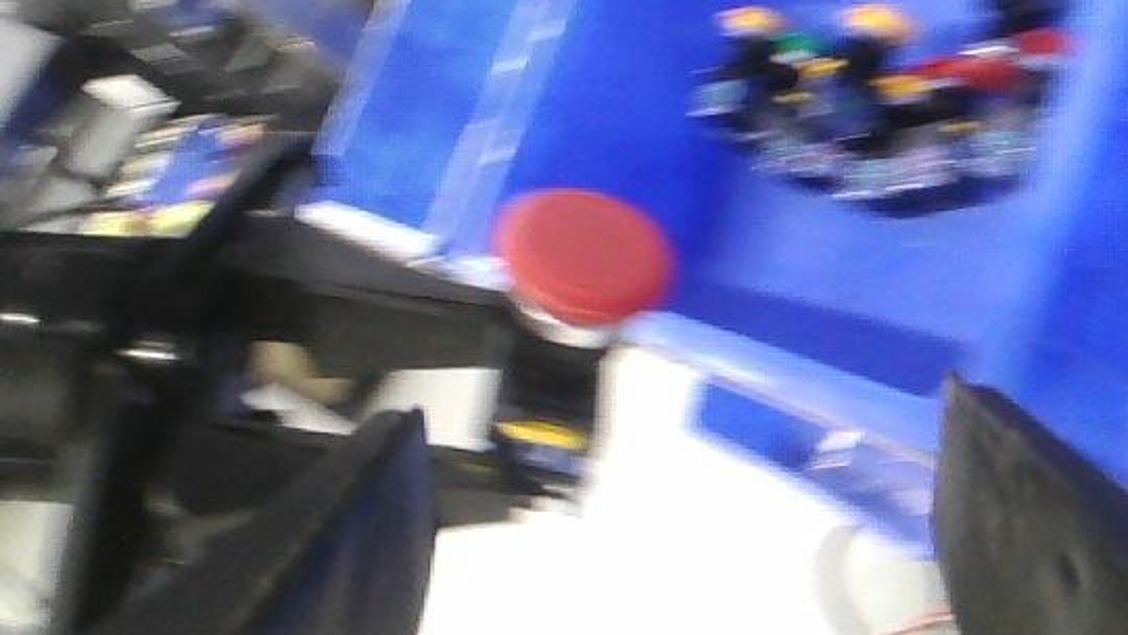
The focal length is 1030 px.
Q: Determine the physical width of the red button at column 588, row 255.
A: 3.8cm
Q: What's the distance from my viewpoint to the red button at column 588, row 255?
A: 21.5cm
